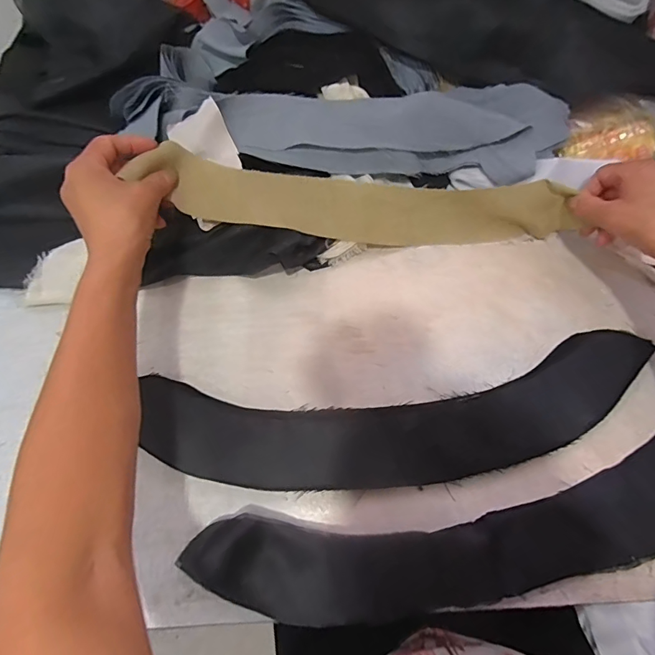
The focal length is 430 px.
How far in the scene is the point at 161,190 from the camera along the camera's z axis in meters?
0.352

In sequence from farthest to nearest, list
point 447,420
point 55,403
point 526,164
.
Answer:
point 526,164 > point 447,420 > point 55,403

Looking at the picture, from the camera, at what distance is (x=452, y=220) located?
1.403ft

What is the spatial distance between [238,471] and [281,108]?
1.116ft

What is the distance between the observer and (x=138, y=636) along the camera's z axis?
0.710 ft

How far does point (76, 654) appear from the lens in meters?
0.197

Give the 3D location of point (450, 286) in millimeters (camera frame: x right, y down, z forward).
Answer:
(121, -41, 425)

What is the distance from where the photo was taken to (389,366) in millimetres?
402

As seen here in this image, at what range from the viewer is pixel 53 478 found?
239mm

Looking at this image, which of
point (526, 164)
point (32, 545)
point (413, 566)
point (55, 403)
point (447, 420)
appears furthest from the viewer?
point (526, 164)

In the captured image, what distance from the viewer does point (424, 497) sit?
14.48 inches

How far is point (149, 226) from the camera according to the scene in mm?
327

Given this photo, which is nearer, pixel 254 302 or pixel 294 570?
pixel 294 570

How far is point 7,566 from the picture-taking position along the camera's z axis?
0.708 feet

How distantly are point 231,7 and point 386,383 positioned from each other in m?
0.442

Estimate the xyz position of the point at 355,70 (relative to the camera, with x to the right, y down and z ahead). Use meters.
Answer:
(0.027, -0.253, 0.418)

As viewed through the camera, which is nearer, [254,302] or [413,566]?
[413,566]

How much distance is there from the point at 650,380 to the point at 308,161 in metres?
0.383

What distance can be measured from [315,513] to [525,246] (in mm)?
327

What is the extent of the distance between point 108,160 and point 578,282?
0.439 m

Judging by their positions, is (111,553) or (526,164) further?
(526,164)

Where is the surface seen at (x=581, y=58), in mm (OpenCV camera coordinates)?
(248, -263, 415)

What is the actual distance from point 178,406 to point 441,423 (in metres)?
0.224
